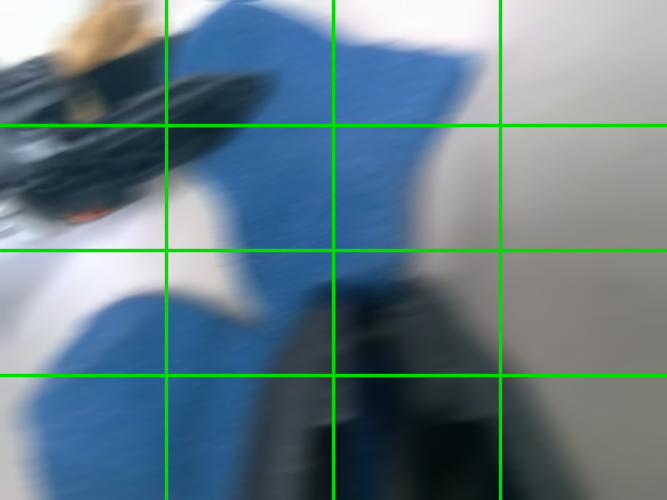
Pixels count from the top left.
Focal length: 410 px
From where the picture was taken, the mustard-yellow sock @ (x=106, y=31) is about 0.271 m away.
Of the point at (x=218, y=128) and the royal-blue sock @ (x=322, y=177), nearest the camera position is the royal-blue sock @ (x=322, y=177).
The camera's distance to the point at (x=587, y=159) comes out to 0.092 m.
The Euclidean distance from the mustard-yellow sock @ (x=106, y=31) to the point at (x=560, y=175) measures 0.298 m.
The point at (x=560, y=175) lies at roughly 0.093 m from the camera.
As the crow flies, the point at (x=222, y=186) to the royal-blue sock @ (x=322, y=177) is 0.042 m.
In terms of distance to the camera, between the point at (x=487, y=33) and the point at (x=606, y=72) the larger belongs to the point at (x=487, y=33).
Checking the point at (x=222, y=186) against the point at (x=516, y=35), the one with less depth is the point at (x=516, y=35).
